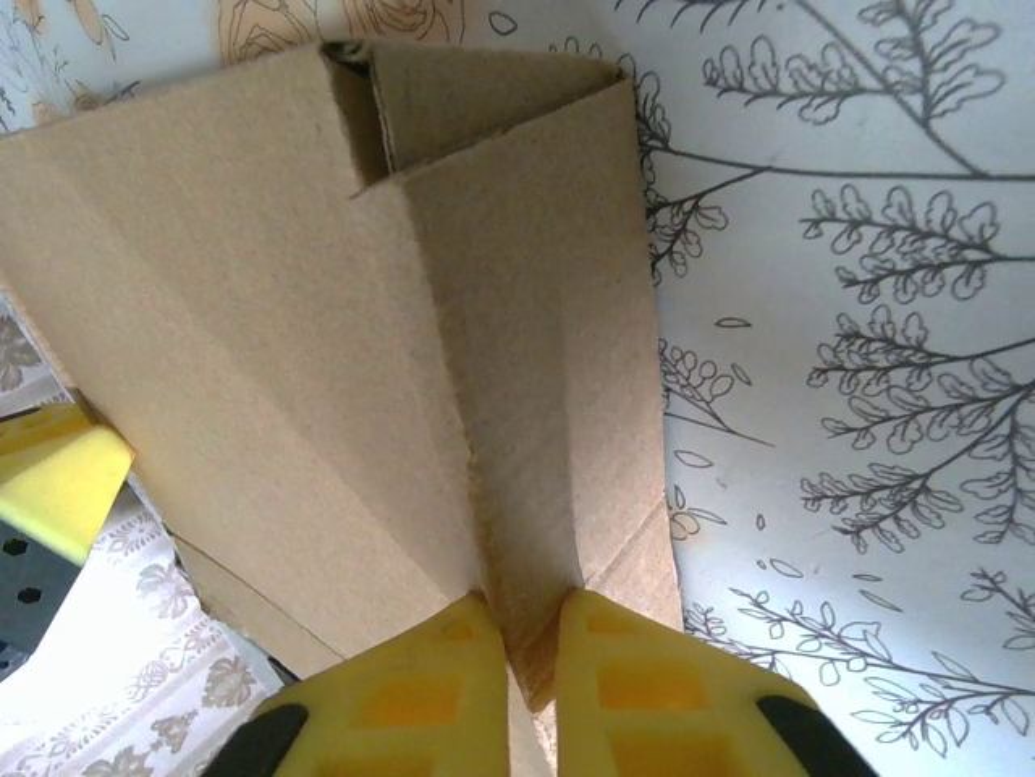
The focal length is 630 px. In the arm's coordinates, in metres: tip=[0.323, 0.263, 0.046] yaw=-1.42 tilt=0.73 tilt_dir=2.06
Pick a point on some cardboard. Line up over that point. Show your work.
Cardboard: pixel (343, 279)
Going straight down, the gripper lands at: (600, 550)
Offset right in the image ≈ -0.022 m
Offset up in the image ≈ 0.053 m
Image right, in the arm's axes = (cos(yaw), sin(yaw)) = (cos(-1.42), sin(-1.42)) = (0.150, -0.989)
Image up, in the arm's axes = (-sin(yaw), cos(yaw)) = (0.989, 0.150)
Move = offset right · image right + offset up · image up = -0.022 · (0.150, -0.989) + 0.053 · (0.989, 0.150) = (0.049, 0.030) m
Target = tip + move = (0.323, 0.263) + (0.049, 0.030) = (0.372, 0.293) m
Distance to move = √(0.049² + 0.030²) = 0.057 m
Already lined up (within 0.02 m)? 0.057 ≥ 0.02, so no
